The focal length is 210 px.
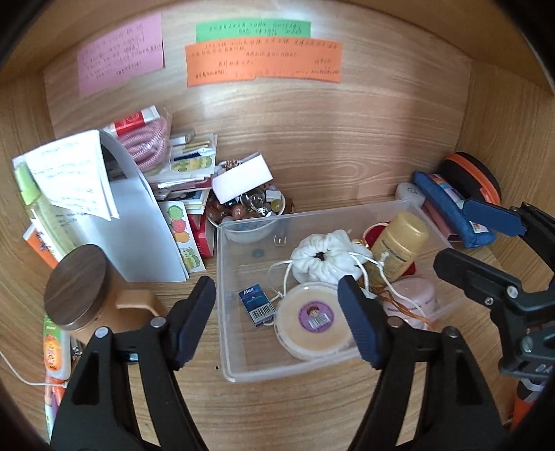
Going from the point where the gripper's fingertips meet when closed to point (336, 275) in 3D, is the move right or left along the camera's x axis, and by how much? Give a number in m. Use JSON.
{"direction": "right", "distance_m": 0.050}

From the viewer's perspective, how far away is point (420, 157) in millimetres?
342

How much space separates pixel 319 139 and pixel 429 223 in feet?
0.64

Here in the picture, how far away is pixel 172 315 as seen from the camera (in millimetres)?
76

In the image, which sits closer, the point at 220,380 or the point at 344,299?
the point at 344,299

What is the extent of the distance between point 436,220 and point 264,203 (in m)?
0.32

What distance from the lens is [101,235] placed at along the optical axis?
0.20 metres

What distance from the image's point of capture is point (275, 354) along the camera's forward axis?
0.609ft

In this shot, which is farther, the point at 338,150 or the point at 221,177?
the point at 338,150

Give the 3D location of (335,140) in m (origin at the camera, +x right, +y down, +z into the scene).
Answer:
(0.090, -0.132, 0.303)

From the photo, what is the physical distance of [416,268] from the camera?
239 mm

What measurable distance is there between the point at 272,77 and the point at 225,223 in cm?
19.7

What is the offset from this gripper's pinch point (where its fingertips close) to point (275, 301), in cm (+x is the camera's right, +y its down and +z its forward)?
(-0.1, 5.0, 9.7)

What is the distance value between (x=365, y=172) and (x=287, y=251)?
20.5 centimetres

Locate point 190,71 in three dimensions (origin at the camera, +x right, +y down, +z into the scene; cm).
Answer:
(-10.9, -19.5, 20.1)

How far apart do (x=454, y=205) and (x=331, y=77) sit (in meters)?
0.29

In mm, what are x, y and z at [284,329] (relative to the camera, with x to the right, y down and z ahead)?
(6, 78, 148)

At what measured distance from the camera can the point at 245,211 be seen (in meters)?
0.26

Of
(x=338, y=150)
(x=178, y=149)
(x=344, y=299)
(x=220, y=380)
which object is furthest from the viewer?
(x=338, y=150)

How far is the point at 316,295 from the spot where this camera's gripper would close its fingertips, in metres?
0.05

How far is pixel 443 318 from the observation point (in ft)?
0.64

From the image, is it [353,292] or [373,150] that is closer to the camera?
[353,292]

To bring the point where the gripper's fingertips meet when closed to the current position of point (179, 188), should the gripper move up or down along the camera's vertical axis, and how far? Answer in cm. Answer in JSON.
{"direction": "up", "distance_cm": 7.2}

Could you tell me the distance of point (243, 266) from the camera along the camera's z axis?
26.7cm

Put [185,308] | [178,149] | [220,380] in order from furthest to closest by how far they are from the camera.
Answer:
[178,149] > [220,380] > [185,308]

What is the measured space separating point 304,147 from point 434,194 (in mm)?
256

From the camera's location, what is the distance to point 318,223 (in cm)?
25.4
